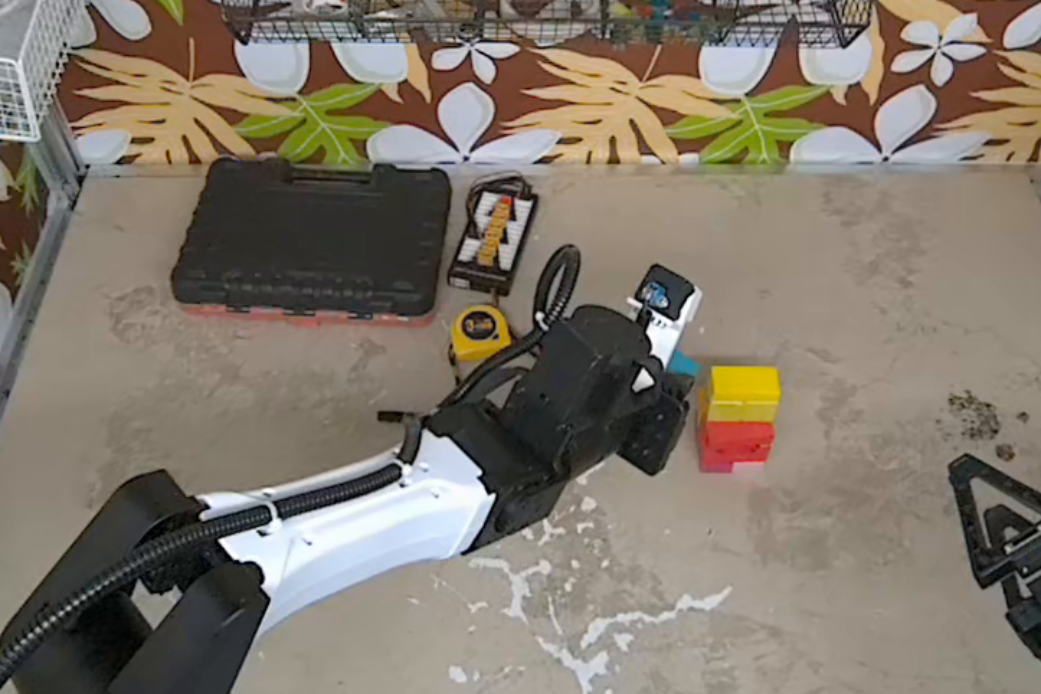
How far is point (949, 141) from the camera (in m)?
1.24
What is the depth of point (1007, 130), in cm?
123.0
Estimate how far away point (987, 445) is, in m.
1.01
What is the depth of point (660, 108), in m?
1.20
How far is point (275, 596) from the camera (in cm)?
48.7
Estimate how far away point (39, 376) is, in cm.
107.5
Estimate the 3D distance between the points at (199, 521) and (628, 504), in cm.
54.2
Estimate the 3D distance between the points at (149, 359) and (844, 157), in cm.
82.5
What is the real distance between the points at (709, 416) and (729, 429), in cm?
2.5
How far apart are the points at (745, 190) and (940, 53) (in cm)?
25.4
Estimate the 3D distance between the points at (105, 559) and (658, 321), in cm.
40.4
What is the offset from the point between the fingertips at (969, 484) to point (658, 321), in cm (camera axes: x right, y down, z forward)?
-18.8, -10.1, 7.6
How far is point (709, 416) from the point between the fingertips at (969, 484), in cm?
29.6
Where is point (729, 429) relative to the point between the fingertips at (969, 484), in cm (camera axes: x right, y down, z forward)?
-9.7, 0.5, 28.1
